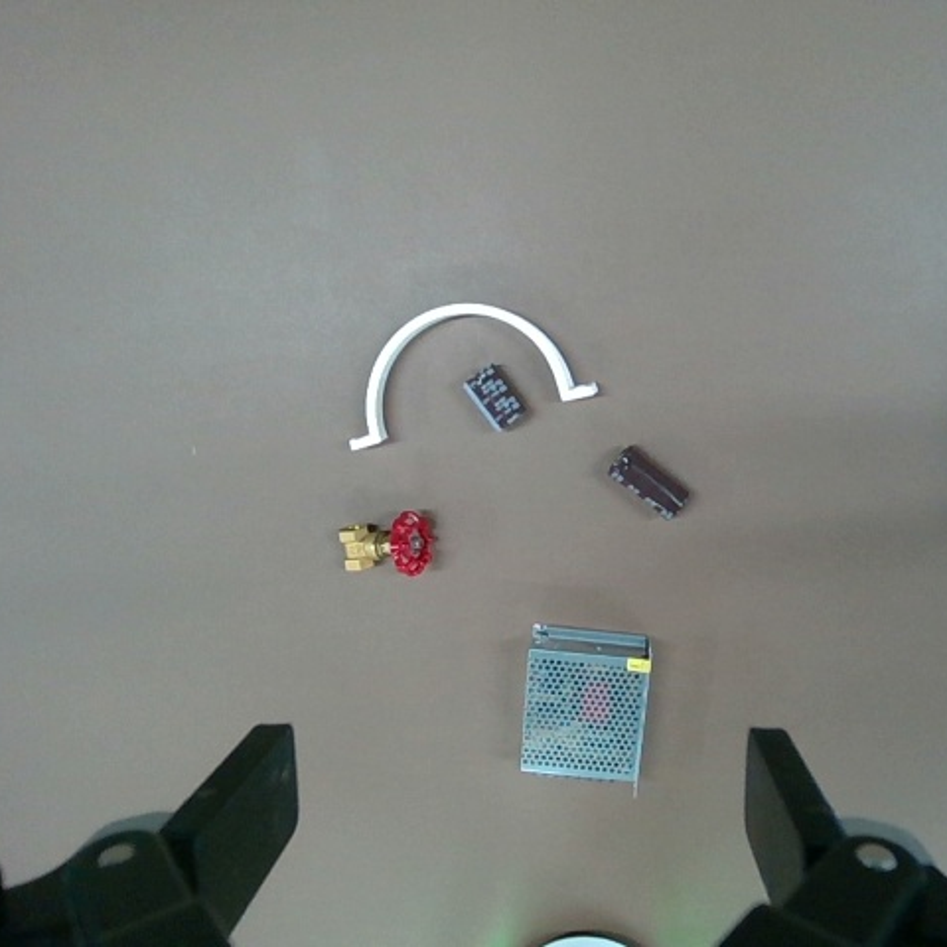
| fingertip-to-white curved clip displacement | Right: 13 mm, up: 92 mm and forward: 433 mm |
